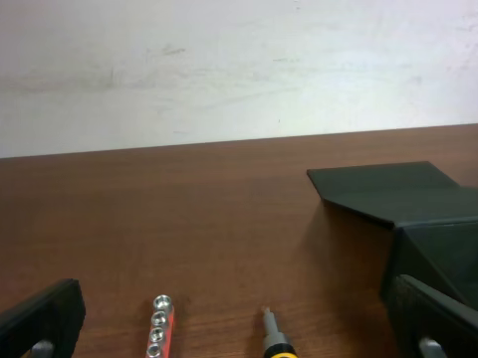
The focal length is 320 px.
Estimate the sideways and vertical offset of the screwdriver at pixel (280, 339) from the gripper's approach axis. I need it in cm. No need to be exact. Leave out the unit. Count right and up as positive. (+3, -14)
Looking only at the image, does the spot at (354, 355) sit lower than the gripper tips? yes
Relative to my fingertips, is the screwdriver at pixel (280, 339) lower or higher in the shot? lower
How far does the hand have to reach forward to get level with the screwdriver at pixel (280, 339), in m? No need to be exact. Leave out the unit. 0.09
